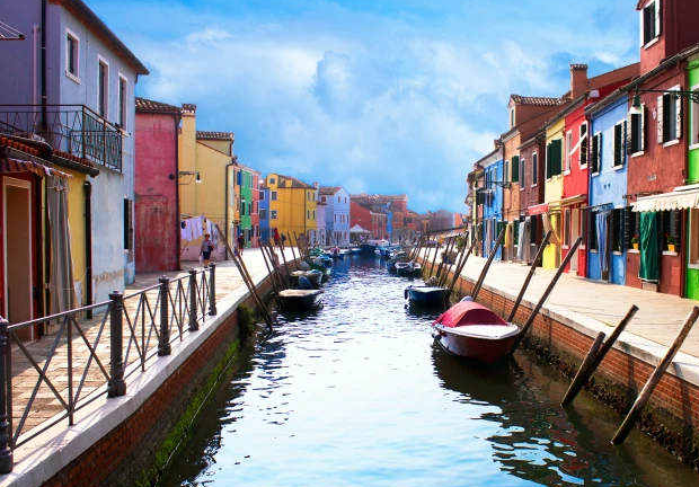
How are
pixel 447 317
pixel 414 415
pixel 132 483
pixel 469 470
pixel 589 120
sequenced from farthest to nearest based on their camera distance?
pixel 589 120, pixel 447 317, pixel 414 415, pixel 469 470, pixel 132 483

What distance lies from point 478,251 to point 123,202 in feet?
98.2

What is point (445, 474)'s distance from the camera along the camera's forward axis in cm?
759

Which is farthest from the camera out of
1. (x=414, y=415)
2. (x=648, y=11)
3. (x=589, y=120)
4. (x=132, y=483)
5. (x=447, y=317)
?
(x=589, y=120)

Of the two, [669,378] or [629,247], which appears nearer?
[669,378]

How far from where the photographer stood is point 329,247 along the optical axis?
77515 millimetres

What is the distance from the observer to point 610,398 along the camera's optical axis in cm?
975

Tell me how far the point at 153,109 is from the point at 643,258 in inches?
696

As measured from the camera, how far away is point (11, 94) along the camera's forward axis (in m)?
13.1

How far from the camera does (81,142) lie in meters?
13.4

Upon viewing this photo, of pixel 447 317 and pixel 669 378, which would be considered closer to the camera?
pixel 669 378

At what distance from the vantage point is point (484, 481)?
7.36m

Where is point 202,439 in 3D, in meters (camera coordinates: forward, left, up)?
(8.81, 1.83, -2.44)

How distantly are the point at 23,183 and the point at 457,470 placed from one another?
23.1 ft

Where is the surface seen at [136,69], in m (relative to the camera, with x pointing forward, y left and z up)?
(19.16, 5.68, 4.65)

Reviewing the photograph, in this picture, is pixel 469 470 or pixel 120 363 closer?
pixel 120 363

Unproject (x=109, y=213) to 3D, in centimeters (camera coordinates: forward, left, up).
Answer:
(1495, 502, 62)

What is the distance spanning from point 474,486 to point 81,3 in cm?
1122

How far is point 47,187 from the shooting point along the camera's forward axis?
1050 centimetres

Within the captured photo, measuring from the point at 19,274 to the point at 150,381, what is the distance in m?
4.20

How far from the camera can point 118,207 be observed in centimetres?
1587

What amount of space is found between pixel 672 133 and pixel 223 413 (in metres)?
12.2

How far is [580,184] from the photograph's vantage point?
955 inches
